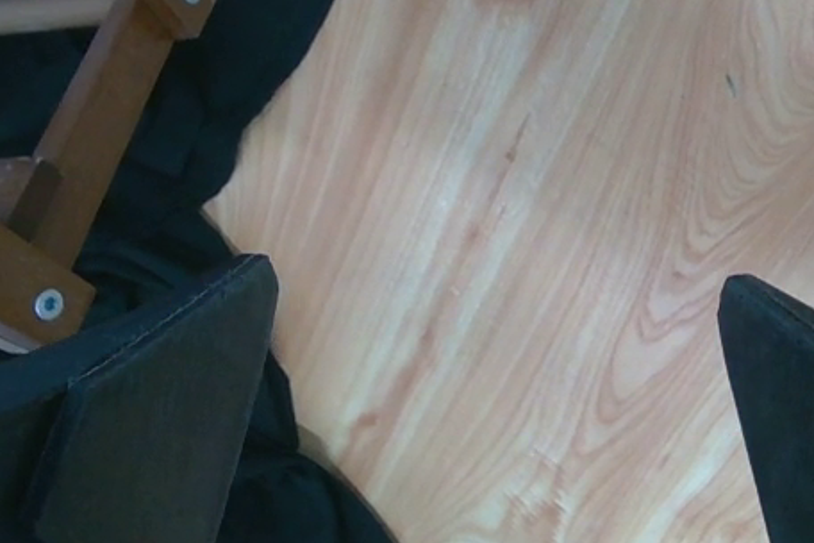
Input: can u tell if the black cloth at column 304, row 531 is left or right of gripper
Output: For the black cloth at column 304, row 531, it's left.
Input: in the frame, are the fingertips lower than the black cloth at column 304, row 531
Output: No.
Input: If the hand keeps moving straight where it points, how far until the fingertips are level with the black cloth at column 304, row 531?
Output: The black cloth at column 304, row 531: 0.9 inches.
